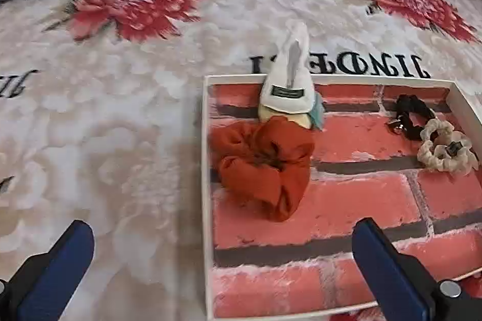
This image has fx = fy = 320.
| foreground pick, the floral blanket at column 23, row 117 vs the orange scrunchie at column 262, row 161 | The orange scrunchie. |
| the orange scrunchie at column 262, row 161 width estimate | 7.7 cm. |
